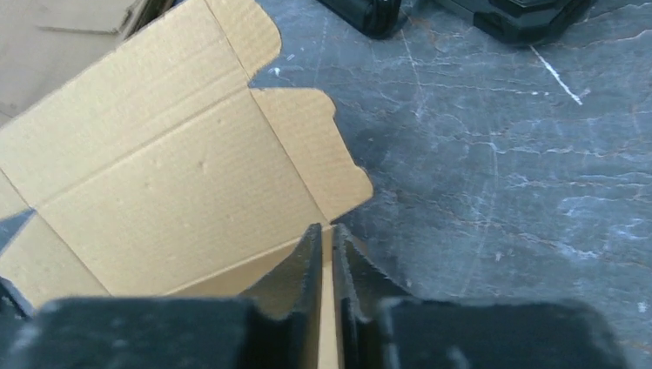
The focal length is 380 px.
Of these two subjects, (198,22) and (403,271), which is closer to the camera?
(198,22)

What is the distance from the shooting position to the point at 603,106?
0.751ft

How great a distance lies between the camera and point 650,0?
0.776 ft

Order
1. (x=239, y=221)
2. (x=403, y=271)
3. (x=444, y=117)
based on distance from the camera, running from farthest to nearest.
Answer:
1. (x=444, y=117)
2. (x=403, y=271)
3. (x=239, y=221)

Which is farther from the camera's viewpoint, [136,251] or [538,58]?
[538,58]

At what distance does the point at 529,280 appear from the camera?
217 millimetres

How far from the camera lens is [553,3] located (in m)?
0.207

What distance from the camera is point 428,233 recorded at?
0.249 metres

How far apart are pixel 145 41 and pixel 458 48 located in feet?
0.698

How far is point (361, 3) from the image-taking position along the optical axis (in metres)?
0.300

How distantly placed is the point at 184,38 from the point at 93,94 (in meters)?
0.058

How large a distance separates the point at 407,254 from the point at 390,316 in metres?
0.220

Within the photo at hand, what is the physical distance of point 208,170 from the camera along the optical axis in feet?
0.651

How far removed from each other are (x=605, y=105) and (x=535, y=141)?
0.146ft

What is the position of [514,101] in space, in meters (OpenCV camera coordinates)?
(0.128, -0.056, 0.252)

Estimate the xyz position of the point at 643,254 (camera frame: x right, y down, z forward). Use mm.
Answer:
(172, 38, 199)

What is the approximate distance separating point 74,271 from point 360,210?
0.602ft

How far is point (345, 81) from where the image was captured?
314 millimetres

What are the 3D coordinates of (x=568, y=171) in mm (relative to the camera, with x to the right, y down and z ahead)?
(148, -8, 226)

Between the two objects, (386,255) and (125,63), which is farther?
(386,255)

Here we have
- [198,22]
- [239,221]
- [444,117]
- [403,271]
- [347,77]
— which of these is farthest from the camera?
[347,77]

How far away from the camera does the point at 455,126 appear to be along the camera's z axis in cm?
26.3

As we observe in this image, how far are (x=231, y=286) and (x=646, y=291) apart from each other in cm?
22.3
